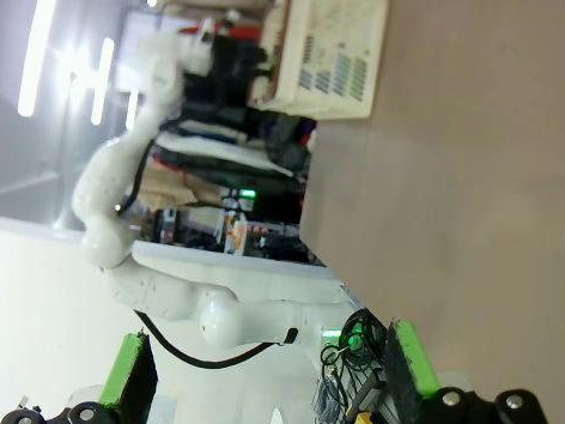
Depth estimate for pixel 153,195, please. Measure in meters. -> ~2.02 m
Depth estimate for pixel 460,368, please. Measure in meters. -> ~0.45 m
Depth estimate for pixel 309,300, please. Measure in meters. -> ~1.95 m
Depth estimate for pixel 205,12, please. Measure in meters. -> ~2.27 m
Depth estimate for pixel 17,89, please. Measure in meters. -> ~2.61 m
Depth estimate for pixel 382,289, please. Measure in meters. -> ~0.68 m
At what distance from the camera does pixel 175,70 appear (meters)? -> ~0.93 m
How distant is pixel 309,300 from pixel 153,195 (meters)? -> ~0.88 m
